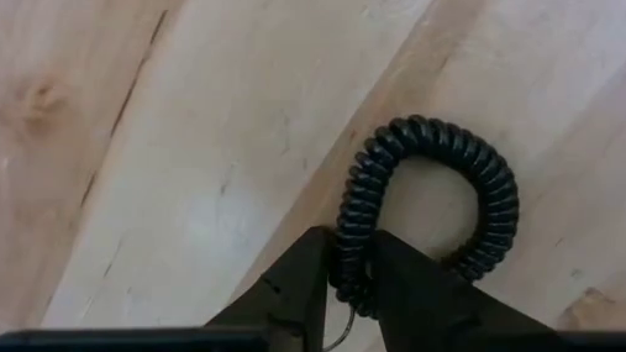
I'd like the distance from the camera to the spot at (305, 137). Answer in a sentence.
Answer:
Looking through the camera, the spot at (305, 137) is about 88 millimeters away.
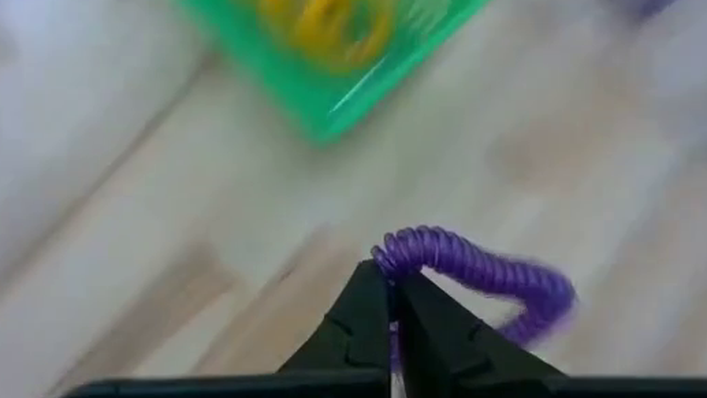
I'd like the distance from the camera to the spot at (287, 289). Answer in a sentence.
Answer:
Looking through the camera, the spot at (287, 289) is about 217 millimeters away.
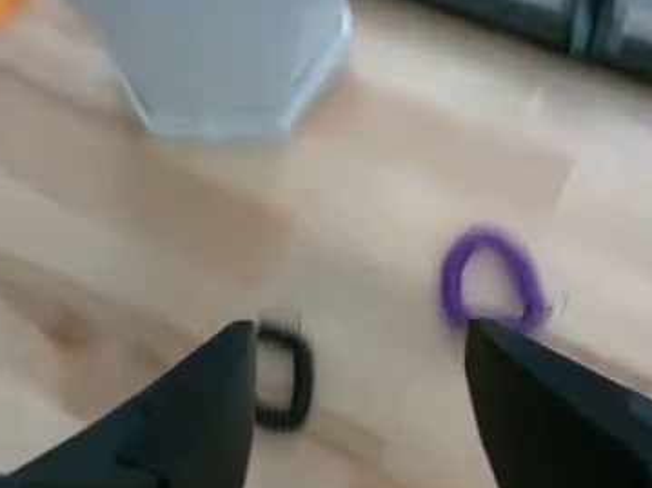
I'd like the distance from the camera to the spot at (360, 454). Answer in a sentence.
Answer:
Looking through the camera, the spot at (360, 454) is about 260 millimeters away.
